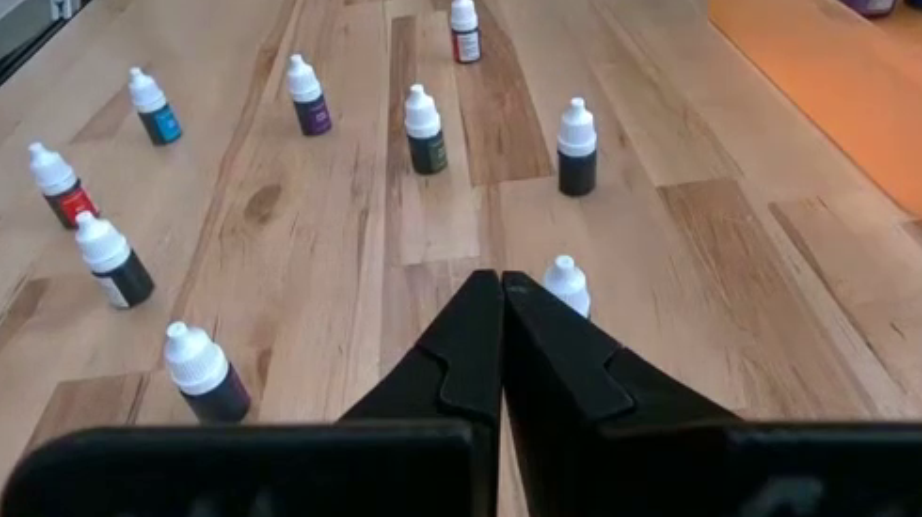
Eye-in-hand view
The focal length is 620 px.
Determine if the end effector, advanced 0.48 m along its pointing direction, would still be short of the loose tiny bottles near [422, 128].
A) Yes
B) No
B
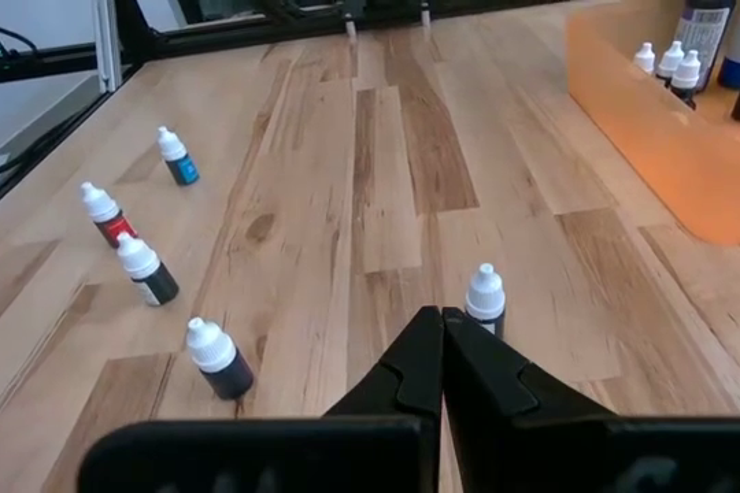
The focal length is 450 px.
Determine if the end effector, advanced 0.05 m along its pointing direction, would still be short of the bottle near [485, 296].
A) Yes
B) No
A
